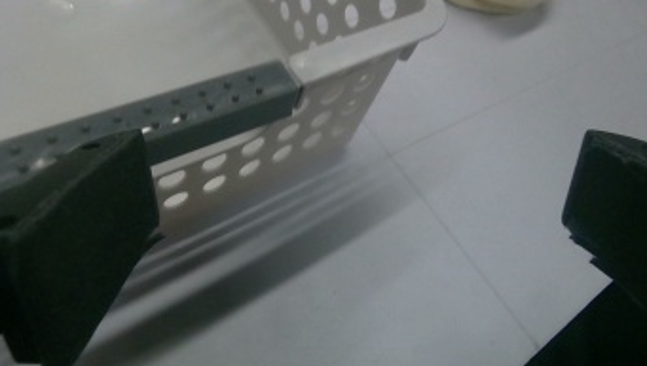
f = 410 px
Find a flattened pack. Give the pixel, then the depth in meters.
not visible
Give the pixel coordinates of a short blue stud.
not visible
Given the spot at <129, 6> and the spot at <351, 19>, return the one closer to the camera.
spot at <351, 19>
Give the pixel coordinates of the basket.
<378, 40>
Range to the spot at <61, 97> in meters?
0.185
